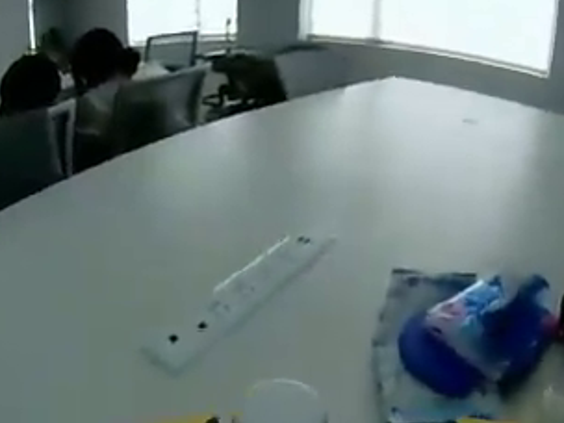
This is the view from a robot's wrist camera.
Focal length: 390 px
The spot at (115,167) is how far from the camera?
Close to 33.3 in.
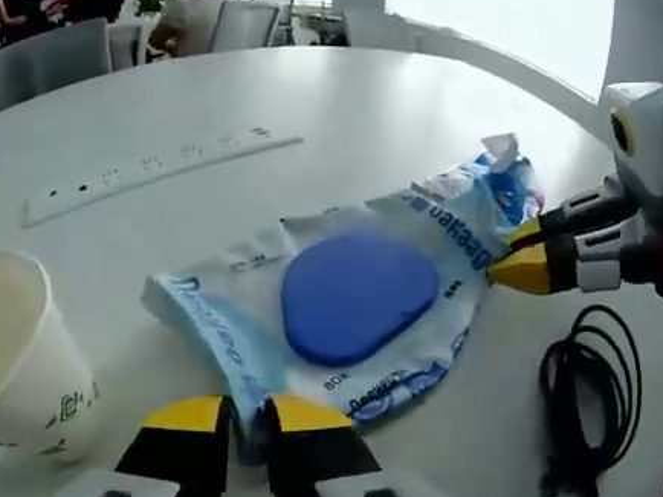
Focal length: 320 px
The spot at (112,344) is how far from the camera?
Close to 5.6 in.
